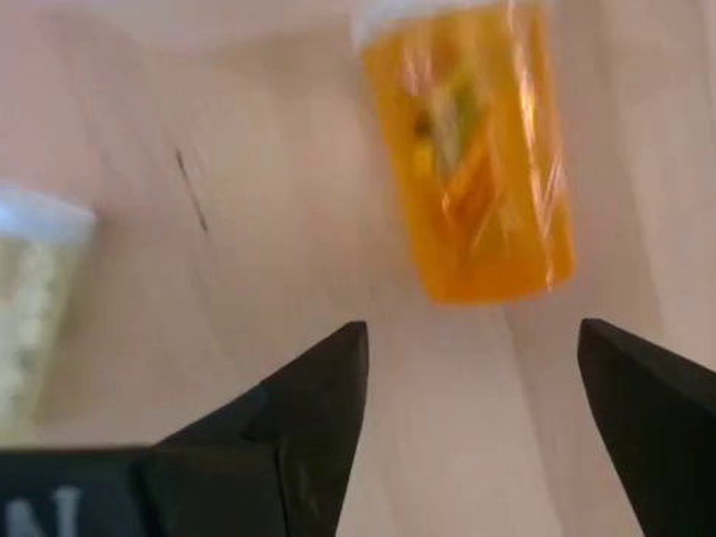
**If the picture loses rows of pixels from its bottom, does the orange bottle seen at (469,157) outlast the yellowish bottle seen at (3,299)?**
yes

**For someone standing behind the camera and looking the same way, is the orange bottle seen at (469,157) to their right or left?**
right

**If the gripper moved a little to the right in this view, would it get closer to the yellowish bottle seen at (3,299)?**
no

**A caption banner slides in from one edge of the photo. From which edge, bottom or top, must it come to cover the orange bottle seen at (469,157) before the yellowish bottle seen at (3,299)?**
top

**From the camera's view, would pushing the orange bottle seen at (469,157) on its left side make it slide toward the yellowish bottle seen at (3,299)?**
no

